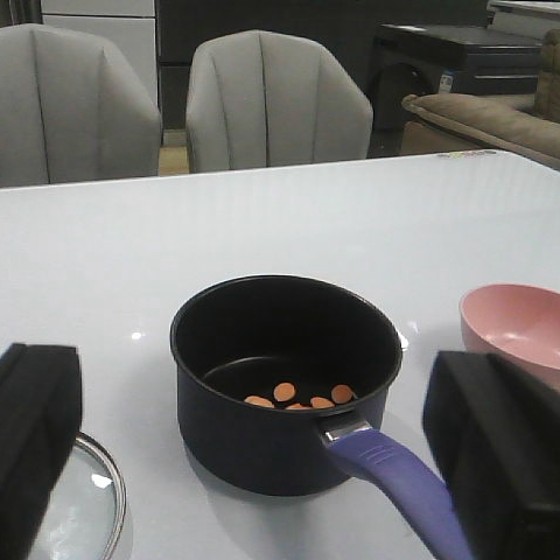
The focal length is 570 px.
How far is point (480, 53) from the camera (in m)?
1.98
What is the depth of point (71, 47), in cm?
128.1
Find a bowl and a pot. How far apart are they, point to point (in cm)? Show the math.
Bowl: pixel (541, 329), depth ≈ 55.6 cm
Pot: pixel (249, 335), depth ≈ 51.0 cm
Difference across the image ≈ 28.2 cm
Depth difference = 55.6 − 51.0 = 4.6 cm
Distance = √(difference across the image² + depth difference²) = √(28.2² + 4.6²) = 28.6 cm
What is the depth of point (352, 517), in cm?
38.7
